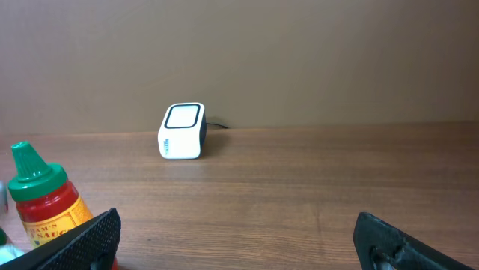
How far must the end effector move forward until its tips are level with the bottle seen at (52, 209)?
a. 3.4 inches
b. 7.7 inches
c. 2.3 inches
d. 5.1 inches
a.
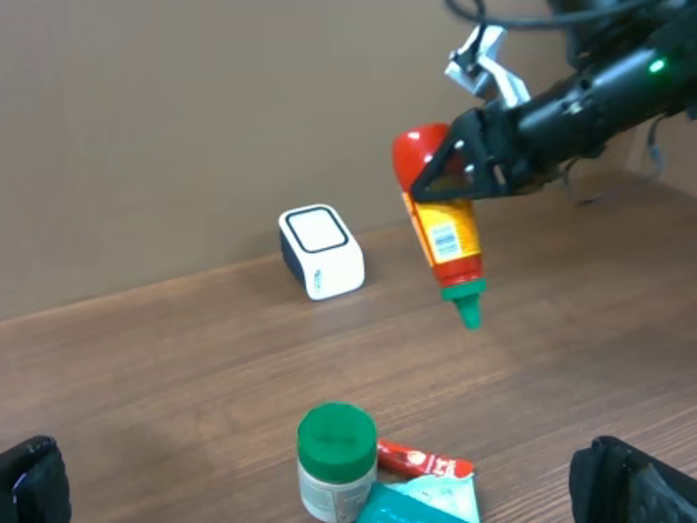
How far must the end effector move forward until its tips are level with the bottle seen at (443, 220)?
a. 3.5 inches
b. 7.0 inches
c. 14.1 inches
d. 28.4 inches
c.
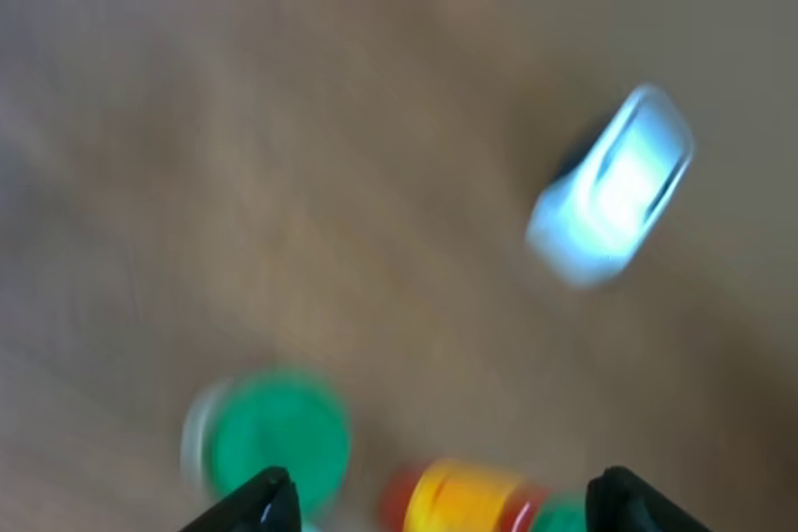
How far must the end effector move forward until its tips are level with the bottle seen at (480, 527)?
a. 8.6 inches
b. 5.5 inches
b.
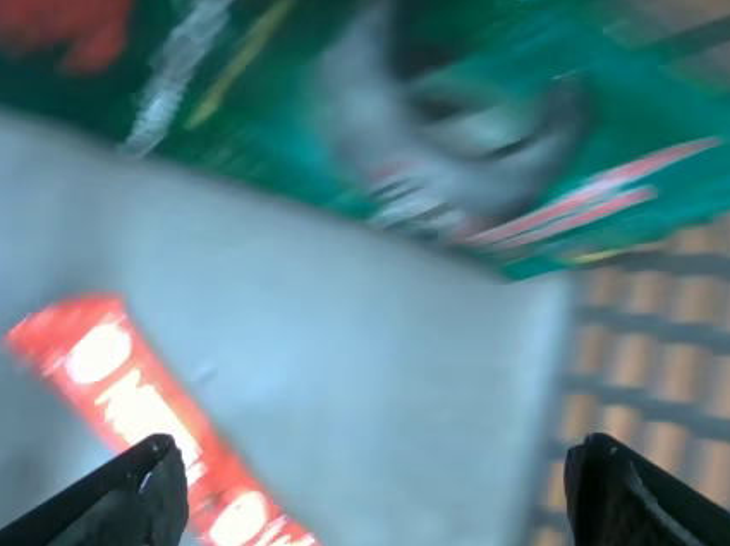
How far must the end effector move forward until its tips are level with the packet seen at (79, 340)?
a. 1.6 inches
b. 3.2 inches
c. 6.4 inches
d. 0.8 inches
b.
